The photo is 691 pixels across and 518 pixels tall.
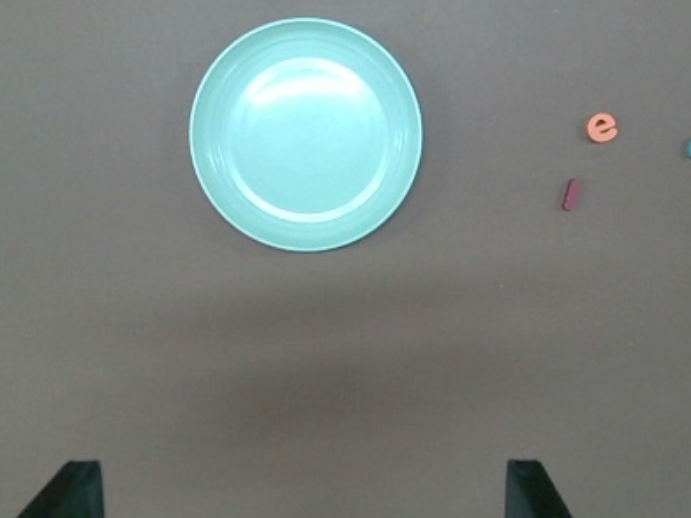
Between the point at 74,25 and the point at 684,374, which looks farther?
the point at 684,374

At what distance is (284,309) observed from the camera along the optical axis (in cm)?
62.8

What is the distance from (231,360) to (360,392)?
122 millimetres

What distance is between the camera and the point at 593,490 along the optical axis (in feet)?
2.176

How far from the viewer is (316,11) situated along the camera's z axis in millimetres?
581

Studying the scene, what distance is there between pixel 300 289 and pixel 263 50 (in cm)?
21.4

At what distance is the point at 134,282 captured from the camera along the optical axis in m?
0.622

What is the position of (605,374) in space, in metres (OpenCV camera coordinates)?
(0.243, 0.107, 0.643)

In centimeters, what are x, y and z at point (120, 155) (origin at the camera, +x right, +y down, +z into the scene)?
(-19.9, -9.2, 60.2)

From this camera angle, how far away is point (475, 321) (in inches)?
24.88

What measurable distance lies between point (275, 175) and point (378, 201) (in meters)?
0.093

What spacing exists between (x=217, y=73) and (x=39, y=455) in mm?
394

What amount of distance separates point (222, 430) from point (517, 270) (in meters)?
0.311

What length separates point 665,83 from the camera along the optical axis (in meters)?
0.595

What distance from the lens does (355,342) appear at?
63.5cm

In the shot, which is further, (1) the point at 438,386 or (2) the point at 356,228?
(1) the point at 438,386

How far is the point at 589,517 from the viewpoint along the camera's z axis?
668 millimetres

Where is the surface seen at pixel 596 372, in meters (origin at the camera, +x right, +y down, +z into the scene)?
(0.235, 0.106, 0.642)

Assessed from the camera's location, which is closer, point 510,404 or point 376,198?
point 376,198

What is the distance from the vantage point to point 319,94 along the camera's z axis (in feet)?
1.926

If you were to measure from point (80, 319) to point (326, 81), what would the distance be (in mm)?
311
